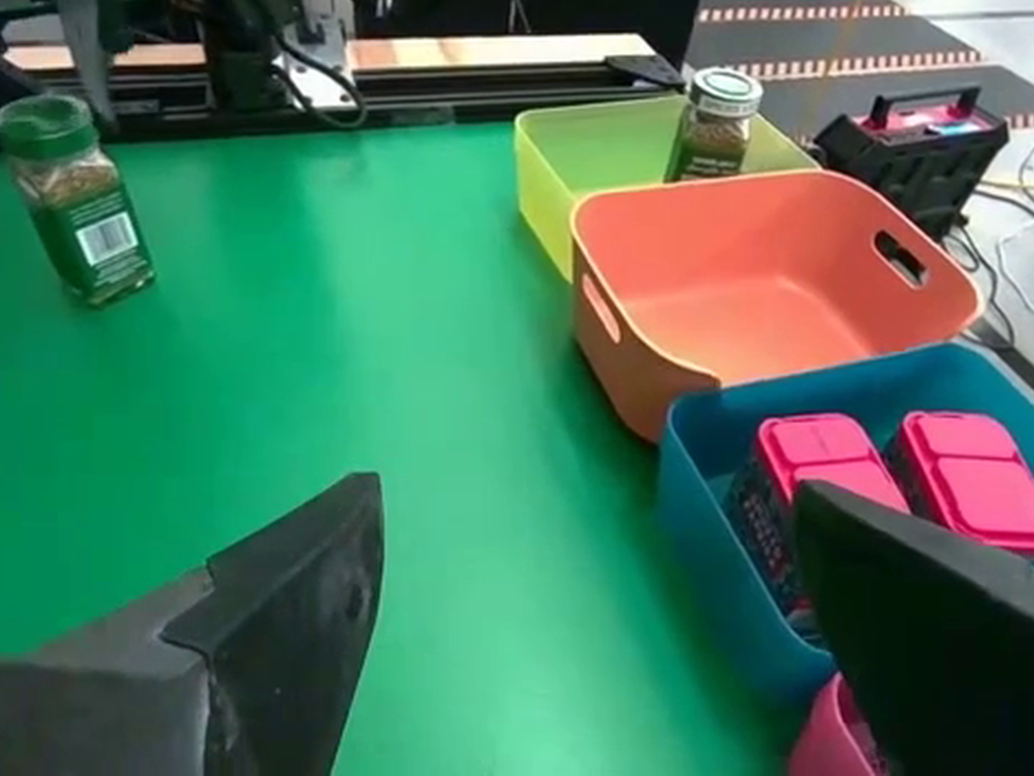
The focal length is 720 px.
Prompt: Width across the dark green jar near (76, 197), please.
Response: approx. 0.049 m

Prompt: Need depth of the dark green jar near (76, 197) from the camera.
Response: approx. 0.378 m

